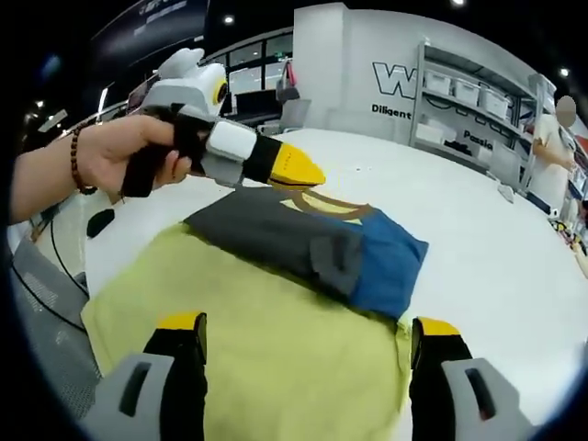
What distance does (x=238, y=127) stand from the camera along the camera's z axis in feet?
0.364

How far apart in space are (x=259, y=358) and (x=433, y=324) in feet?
0.426

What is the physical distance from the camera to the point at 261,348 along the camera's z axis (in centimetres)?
13.7

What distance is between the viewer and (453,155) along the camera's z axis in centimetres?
162.0

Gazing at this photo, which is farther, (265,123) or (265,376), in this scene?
(265,123)

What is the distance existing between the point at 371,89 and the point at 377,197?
2.443 meters

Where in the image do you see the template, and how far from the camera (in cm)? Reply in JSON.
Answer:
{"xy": [275, 367], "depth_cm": 12.5}

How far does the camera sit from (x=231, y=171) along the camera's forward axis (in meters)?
0.128

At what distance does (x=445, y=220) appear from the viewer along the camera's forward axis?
29.9 centimetres

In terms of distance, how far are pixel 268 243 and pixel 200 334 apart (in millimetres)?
163

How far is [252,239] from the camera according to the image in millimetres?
244

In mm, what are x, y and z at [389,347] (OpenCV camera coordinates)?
(73, 104, 135)

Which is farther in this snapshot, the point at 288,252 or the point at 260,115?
the point at 260,115

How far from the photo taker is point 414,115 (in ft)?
4.789

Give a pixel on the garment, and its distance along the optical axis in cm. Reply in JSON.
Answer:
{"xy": [367, 267], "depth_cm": 20.3}

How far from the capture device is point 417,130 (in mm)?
1522

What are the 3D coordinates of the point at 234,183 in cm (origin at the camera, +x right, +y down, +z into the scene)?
(-5.3, -3.5, 13.6)

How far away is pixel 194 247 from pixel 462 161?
2499 mm

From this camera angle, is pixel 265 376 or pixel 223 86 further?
pixel 223 86
